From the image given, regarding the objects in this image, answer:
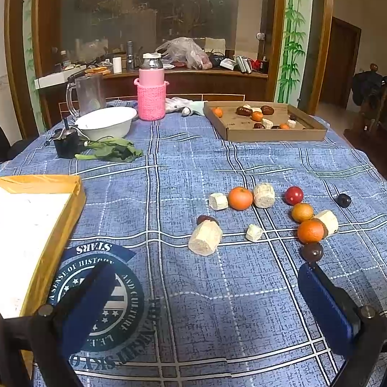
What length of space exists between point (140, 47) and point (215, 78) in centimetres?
46.3

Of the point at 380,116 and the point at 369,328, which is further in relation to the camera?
the point at 380,116

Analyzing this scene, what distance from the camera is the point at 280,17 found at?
70.9cm

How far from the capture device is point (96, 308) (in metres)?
0.08

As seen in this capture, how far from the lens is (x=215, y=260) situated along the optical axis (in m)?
0.25

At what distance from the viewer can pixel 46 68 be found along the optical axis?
89.9 cm

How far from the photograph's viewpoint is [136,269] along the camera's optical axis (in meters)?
0.23

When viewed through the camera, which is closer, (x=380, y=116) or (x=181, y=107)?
(x=181, y=107)

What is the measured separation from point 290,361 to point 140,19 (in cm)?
132.2

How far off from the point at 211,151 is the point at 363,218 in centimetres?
31.0

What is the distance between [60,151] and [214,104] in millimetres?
438

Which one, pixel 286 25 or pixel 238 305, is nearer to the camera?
pixel 238 305

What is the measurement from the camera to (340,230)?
0.915 feet

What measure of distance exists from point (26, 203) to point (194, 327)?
33.4 centimetres

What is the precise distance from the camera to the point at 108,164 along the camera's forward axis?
0.39 m

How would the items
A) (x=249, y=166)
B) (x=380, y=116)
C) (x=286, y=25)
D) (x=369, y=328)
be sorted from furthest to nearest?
(x=380, y=116) → (x=286, y=25) → (x=249, y=166) → (x=369, y=328)

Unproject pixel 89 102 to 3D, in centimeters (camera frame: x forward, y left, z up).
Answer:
(52.1, 28.3, 24.6)

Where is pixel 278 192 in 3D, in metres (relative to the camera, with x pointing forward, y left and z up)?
(0.347, -0.140, 0.002)

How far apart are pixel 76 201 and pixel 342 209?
1.369ft

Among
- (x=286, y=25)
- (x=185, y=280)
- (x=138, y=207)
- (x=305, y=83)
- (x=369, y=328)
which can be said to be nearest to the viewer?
(x=369, y=328)

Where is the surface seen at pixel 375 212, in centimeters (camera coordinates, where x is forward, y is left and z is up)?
(30.0, -32.5, -3.2)

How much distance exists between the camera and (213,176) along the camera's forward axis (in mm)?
356

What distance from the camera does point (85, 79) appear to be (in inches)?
19.16
